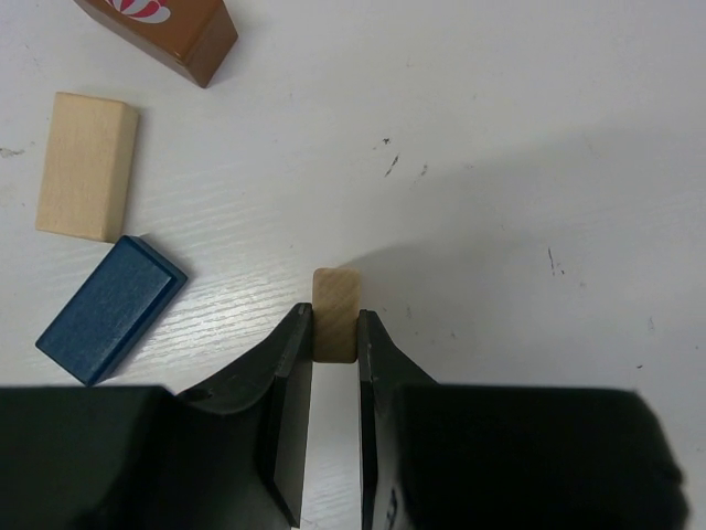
Hit the longer pale block seen at (86, 166) sideways toward the farthest side edge of the frame. Which way is that, right or left?
=> Right.
If columns are counted from the image's left edge, is the small pale block seen at (335, 293)'s column number minus the longer pale block seen at (86, 166)'s positive or negative?
=> Positive.
